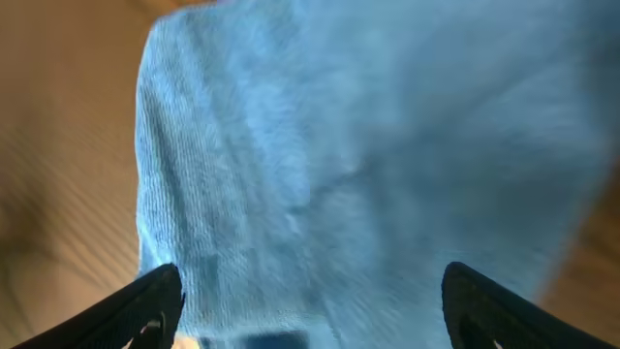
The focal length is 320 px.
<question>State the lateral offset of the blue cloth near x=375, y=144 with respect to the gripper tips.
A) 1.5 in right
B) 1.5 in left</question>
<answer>A)</answer>
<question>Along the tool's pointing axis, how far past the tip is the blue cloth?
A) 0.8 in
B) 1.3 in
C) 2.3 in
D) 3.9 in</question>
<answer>D)</answer>
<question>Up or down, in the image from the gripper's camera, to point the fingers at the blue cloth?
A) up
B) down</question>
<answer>A)</answer>
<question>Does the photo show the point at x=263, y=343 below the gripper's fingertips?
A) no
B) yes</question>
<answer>B)</answer>
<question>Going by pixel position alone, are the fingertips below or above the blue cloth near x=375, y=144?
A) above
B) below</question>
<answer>B)</answer>
